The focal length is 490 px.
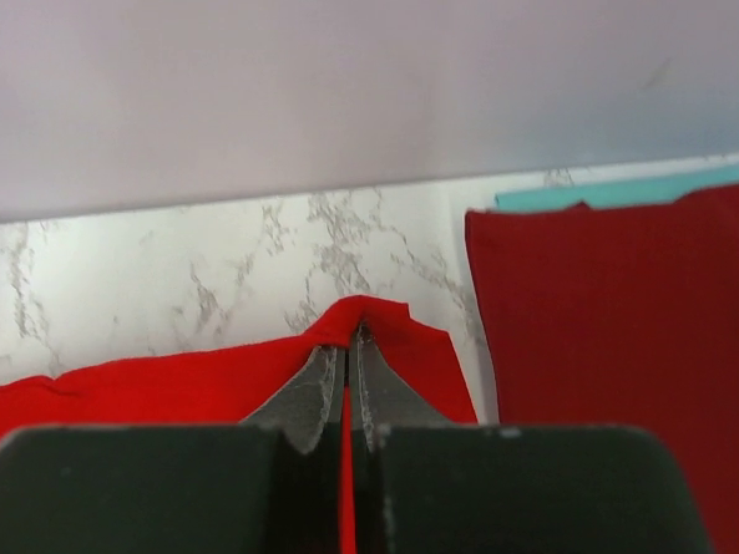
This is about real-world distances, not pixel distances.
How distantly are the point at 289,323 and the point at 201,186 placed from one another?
0.128 m

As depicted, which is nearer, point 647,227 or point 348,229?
point 647,227

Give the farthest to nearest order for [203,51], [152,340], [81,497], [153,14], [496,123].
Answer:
[152,340]
[496,123]
[203,51]
[153,14]
[81,497]

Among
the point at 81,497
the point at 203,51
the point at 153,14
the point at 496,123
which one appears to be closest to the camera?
the point at 81,497

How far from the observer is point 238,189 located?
369 millimetres

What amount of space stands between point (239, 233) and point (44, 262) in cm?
16.5

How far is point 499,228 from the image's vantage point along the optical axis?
0.896 ft

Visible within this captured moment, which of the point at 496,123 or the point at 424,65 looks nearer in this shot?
the point at 424,65

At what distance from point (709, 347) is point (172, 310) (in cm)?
32.3

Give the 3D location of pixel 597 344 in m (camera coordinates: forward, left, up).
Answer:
(0.243, -0.112, -0.033)

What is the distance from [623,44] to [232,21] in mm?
197

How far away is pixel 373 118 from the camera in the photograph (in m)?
0.298

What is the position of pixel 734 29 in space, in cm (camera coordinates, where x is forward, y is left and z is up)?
(24.0, -17.8, 12.1)

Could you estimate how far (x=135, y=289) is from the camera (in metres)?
0.358

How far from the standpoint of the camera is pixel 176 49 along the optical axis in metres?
0.247

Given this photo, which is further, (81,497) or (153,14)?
(153,14)

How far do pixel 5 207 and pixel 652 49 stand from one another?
1.549 feet

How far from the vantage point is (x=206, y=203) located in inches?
15.16

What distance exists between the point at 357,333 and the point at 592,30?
0.206 m

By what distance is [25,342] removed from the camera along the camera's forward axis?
35.4cm

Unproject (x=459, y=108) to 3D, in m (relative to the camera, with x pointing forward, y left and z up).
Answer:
(0.291, -0.053, 0.101)

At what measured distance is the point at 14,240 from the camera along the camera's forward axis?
15.44 inches

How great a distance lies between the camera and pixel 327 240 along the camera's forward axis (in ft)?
1.149
